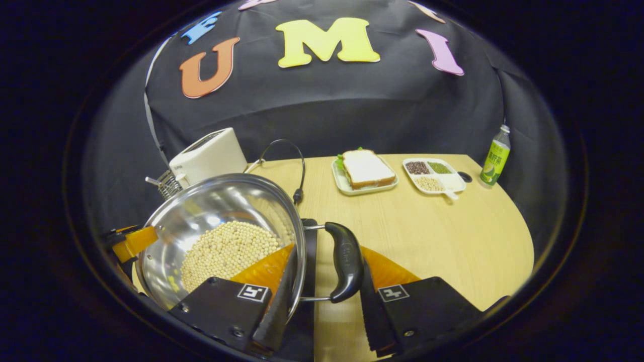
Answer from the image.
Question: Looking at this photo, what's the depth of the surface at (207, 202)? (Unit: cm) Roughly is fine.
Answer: about 21 centimeters

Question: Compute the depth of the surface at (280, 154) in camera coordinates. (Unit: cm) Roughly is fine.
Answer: about 63 centimeters

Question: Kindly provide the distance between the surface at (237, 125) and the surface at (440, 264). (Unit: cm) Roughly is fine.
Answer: about 74 centimeters

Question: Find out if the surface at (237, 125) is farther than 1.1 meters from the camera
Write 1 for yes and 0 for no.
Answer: 0

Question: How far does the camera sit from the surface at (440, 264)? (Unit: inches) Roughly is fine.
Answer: about 7 inches

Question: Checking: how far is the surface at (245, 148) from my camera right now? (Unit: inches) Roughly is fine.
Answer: about 23 inches

